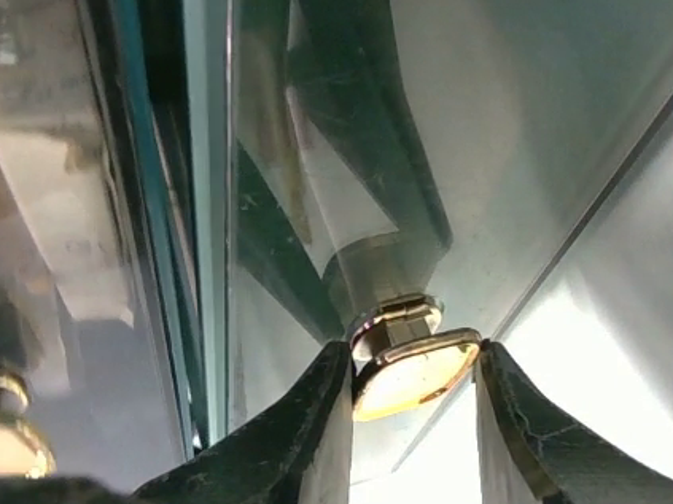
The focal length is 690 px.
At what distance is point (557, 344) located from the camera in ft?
0.55

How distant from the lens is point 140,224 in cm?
11.6

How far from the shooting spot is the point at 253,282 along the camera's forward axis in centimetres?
13.1

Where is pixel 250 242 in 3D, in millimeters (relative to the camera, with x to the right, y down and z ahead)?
(-14, -2, 122)

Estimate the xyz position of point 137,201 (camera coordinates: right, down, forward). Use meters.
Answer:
(-0.030, -0.008, 0.112)

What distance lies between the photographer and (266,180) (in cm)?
11.0

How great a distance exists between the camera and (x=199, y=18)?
85mm

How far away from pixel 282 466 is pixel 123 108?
52mm

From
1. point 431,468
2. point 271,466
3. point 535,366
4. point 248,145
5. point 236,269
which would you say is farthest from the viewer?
point 431,468

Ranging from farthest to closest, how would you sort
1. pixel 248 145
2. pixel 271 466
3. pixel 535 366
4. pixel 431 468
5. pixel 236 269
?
pixel 431 468, pixel 535 366, pixel 236 269, pixel 248 145, pixel 271 466

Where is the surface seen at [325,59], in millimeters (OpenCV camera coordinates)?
(-1, -26, 93)

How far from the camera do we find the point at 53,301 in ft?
0.42

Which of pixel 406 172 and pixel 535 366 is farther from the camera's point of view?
pixel 535 366

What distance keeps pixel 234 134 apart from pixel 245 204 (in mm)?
15

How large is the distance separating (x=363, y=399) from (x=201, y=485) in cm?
6.8

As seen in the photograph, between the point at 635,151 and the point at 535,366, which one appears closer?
the point at 635,151

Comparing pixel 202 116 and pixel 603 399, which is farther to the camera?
pixel 603 399

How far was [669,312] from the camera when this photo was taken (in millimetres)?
127

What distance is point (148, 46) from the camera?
9.0cm

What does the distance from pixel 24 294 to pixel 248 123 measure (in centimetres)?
5.5

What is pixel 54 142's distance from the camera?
101 millimetres

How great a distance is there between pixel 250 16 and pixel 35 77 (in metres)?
0.03
